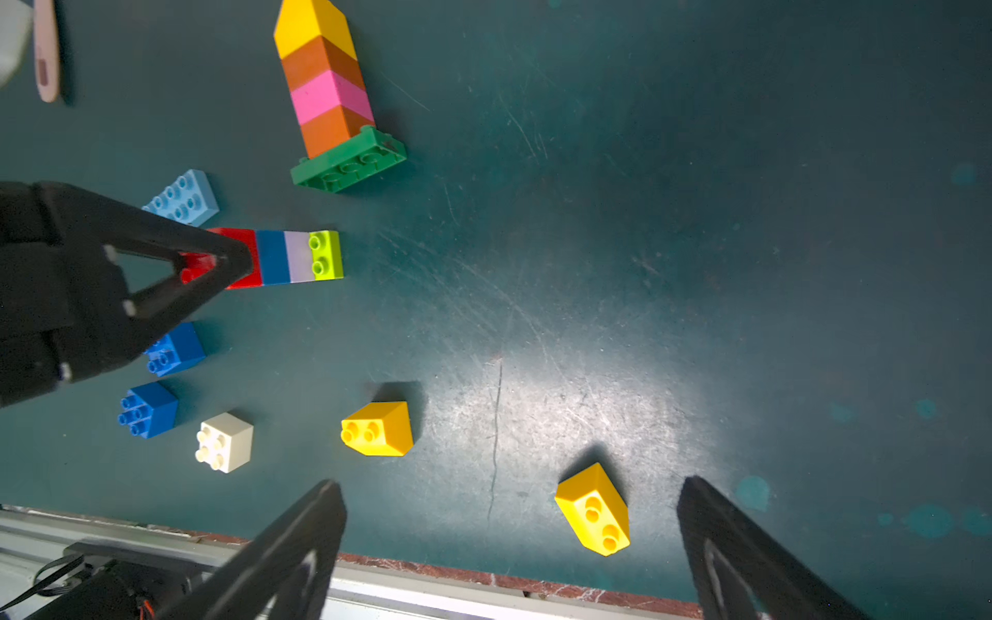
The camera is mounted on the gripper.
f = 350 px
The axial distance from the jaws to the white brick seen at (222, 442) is 0.139 meters.
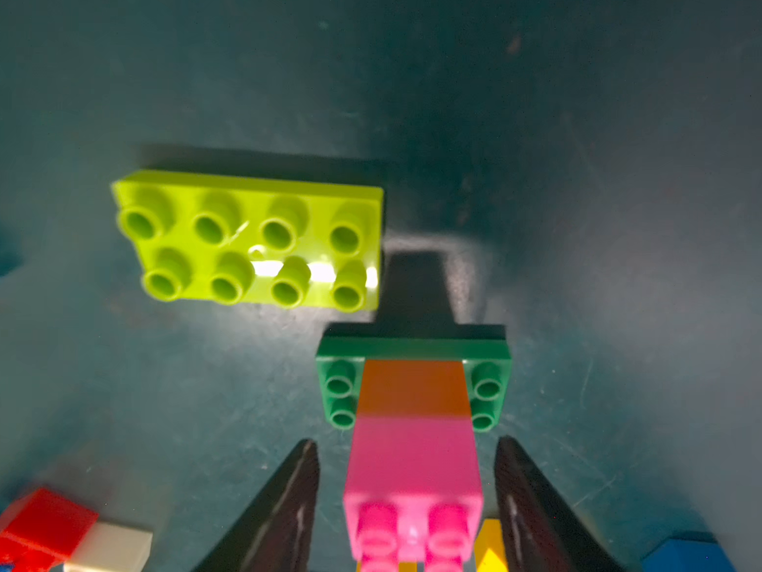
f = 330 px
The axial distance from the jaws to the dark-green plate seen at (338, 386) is 0.020 meters.
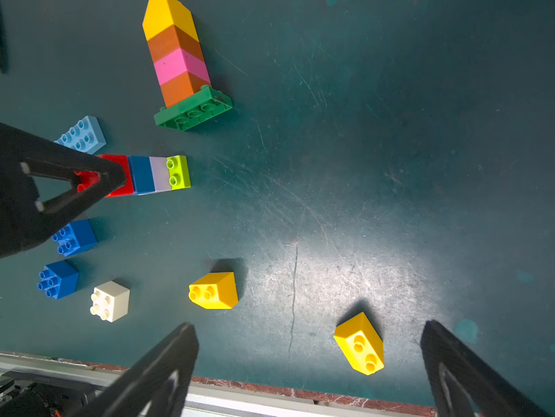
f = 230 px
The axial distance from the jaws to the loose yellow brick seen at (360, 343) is 0.059 meters.
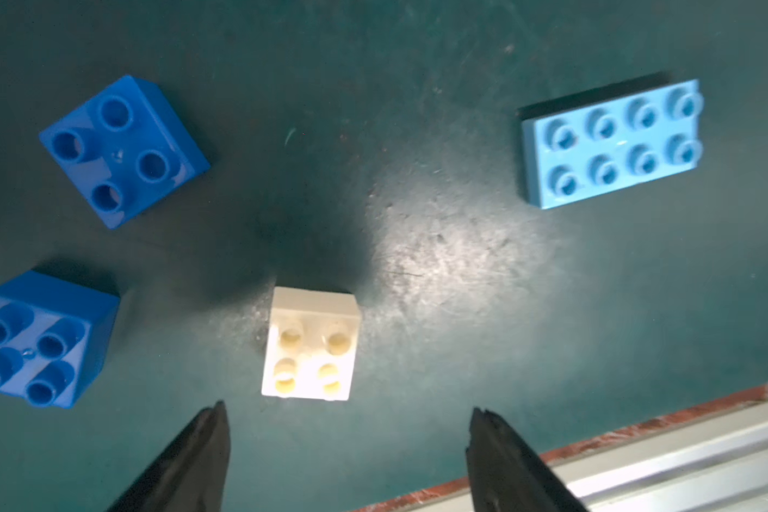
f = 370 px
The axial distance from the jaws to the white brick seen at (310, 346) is 0.033 meters.
